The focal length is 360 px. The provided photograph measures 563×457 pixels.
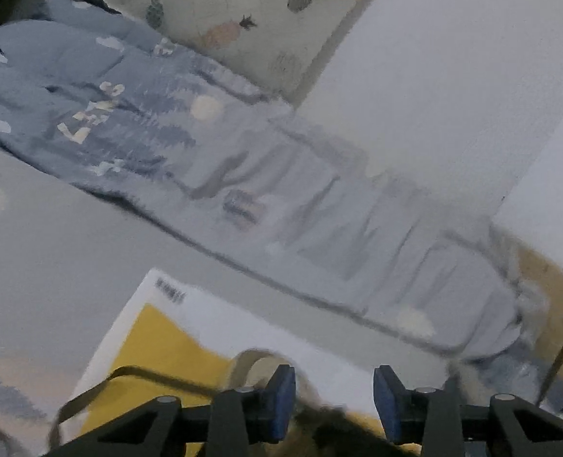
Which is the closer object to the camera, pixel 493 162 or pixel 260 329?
pixel 260 329

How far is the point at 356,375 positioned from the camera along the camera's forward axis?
0.40 m

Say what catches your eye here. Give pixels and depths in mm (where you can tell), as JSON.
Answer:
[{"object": "brown flat lace", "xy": [159, 378]}, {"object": "grey bed sheet", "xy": [48, 257], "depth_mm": 300}, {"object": "tan shoe", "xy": [262, 373]}, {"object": "crumpled blue-grey printed quilt", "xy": [160, 140], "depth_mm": 683}, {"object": "white wall", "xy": [437, 91], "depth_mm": 1278}]

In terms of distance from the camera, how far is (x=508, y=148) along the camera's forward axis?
1.40 metres

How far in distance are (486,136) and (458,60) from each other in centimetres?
36.4

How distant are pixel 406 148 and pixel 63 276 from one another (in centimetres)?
130.0

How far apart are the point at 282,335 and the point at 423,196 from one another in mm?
961

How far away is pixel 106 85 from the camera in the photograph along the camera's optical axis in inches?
28.39

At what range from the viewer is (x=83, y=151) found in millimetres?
546

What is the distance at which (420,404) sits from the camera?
8.7 centimetres

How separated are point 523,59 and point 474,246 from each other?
0.98m

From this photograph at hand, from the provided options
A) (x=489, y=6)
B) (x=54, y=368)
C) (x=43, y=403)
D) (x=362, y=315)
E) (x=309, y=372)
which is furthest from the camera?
(x=489, y=6)

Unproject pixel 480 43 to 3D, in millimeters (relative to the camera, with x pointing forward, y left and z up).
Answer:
(1216, -784, 821)

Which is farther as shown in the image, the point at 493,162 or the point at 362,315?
the point at 493,162

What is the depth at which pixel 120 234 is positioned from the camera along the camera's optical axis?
1.360ft

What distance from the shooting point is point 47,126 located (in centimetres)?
52.6

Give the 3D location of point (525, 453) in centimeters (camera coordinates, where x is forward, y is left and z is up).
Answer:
(5.0, -4.8, -4.4)

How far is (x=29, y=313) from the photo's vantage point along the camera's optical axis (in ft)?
0.76
